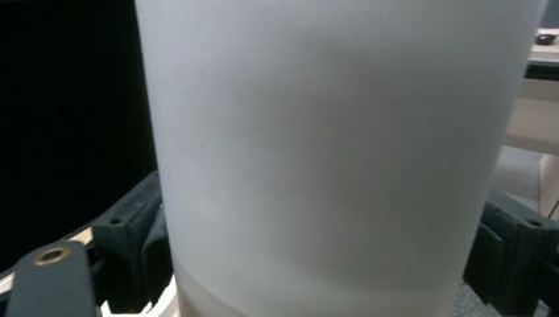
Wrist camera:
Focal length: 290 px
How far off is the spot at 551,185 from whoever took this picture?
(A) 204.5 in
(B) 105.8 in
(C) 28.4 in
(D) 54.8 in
D
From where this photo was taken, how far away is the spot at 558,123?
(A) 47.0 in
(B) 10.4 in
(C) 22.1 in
A
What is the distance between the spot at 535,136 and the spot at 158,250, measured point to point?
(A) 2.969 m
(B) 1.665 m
B
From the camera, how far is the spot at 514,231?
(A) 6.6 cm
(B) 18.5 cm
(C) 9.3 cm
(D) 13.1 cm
A
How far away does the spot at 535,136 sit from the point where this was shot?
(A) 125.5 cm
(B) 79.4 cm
A
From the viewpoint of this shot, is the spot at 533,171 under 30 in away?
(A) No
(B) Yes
A
